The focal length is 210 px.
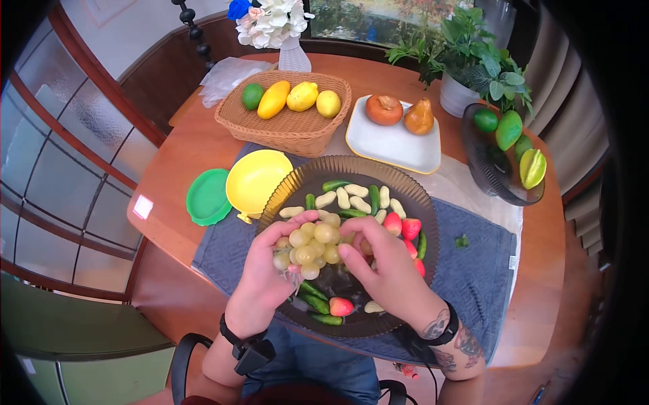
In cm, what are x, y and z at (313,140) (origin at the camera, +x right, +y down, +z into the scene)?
(2.4, -12.2, 34.7)

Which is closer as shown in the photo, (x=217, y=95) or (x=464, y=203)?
(x=464, y=203)

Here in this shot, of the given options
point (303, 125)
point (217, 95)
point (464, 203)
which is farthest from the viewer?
point (217, 95)

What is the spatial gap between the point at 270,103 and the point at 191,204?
29.4 centimetres

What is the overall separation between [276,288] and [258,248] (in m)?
0.053

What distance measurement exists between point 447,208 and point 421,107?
0.698ft

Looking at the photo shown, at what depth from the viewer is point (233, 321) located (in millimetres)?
227

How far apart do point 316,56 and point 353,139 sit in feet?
1.618

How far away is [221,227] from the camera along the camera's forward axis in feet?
1.315

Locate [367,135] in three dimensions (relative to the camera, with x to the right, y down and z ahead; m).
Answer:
(0.142, -0.157, 0.403)

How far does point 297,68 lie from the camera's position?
0.513 m

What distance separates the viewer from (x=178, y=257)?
1.280ft

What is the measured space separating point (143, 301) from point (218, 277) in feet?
4.333

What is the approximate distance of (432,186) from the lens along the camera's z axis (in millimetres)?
359

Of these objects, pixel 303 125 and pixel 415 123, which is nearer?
pixel 415 123

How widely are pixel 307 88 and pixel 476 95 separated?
0.427 meters

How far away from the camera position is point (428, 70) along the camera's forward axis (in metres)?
0.333

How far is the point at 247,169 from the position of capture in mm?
374

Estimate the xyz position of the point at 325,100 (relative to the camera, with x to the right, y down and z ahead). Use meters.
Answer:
(0.055, -0.238, 0.402)

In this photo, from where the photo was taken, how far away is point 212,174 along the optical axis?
412 millimetres

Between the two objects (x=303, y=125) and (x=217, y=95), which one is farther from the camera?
(x=217, y=95)

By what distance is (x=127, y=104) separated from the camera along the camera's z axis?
31.50 inches

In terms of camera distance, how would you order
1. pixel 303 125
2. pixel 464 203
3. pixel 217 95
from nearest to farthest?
1. pixel 464 203
2. pixel 303 125
3. pixel 217 95
